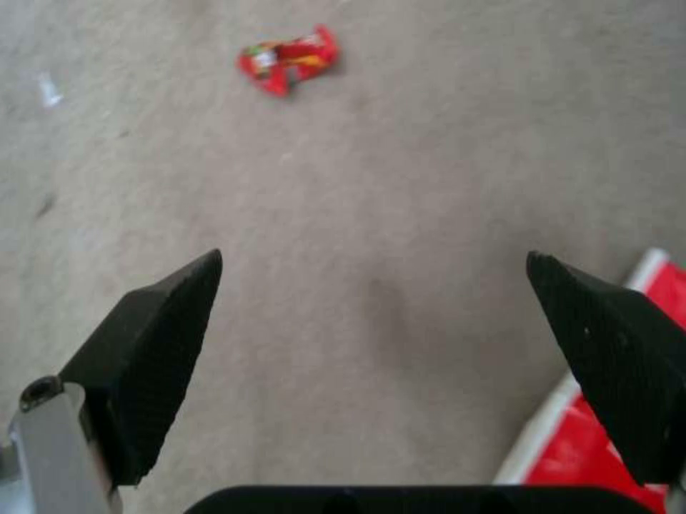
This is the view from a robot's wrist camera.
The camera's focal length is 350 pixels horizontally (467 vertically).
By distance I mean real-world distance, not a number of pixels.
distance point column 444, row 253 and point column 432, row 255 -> ~6 millimeters.
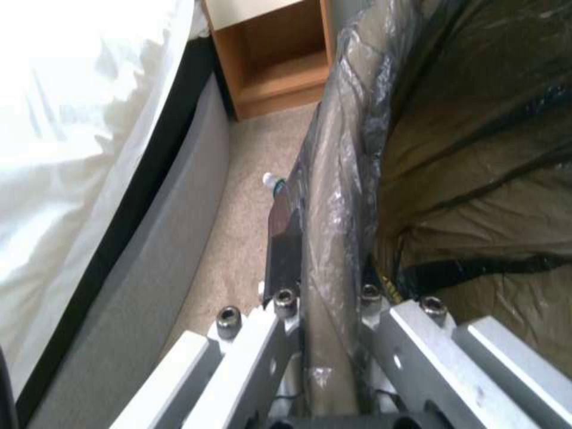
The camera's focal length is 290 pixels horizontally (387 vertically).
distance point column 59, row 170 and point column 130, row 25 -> ~249 millimeters.
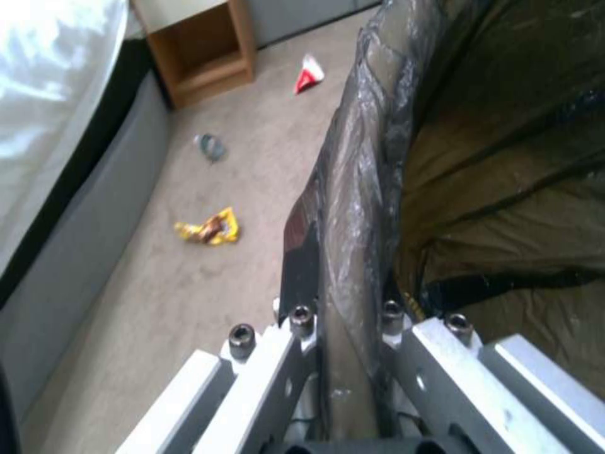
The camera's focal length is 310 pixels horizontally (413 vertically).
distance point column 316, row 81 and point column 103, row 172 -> ~791 millimeters.
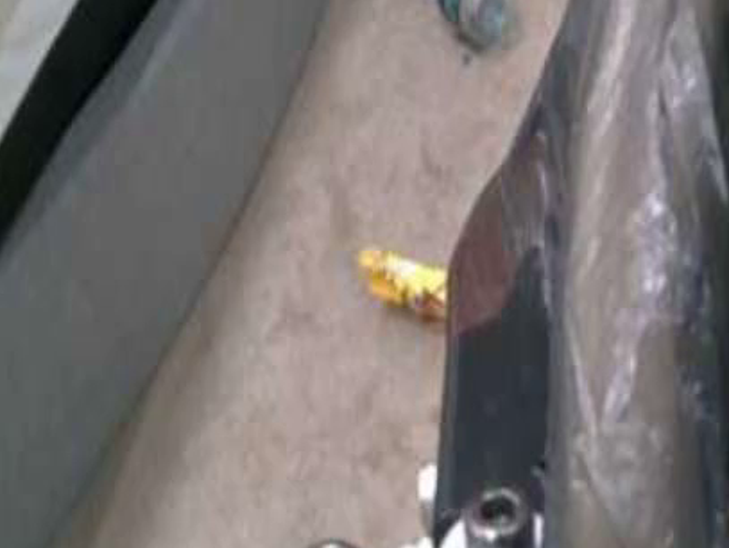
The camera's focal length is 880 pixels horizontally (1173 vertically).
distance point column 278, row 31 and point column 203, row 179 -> ~188 millimeters.
